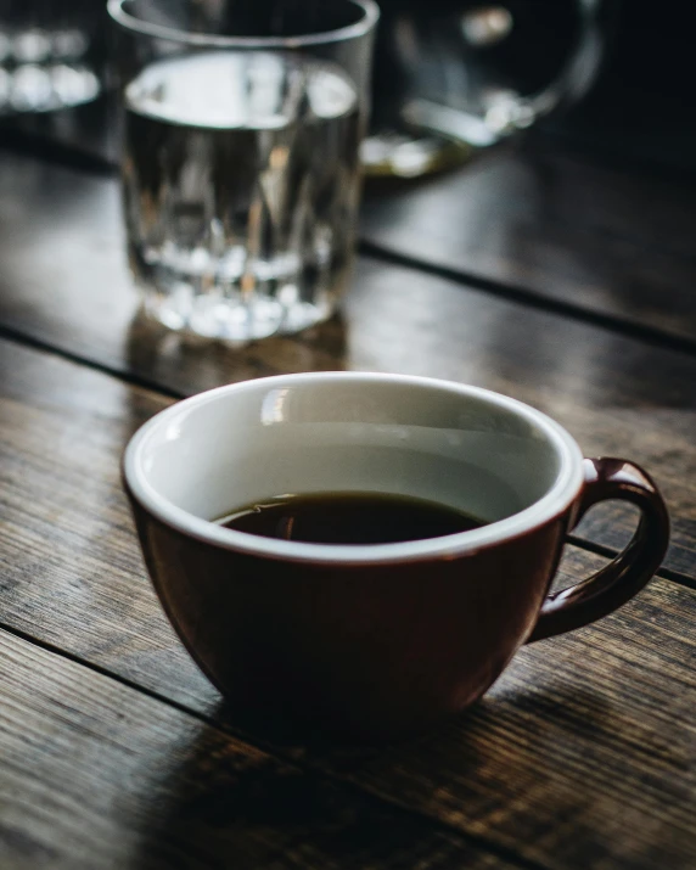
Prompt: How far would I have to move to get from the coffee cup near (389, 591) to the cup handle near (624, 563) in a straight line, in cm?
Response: 7.2 centimeters

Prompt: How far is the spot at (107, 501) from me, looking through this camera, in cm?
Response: 53.9 centimeters

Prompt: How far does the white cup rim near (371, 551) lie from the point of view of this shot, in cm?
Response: 39.2 centimeters

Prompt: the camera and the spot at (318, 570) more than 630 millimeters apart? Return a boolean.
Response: False

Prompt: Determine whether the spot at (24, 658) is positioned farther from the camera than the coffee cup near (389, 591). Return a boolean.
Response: True

